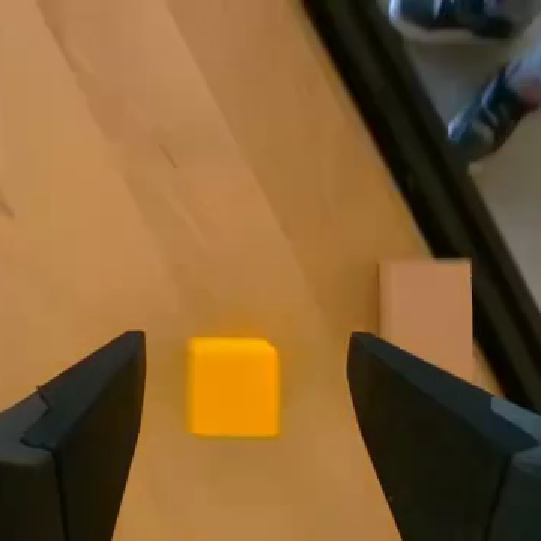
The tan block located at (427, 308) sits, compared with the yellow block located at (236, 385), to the right in the photo.
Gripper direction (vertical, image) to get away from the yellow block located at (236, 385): up.
